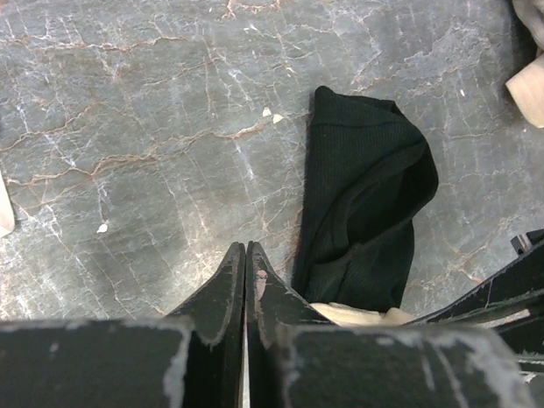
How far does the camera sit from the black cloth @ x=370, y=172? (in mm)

About 233 millimetres.

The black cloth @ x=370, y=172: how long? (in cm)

About 13.0 centimetres.

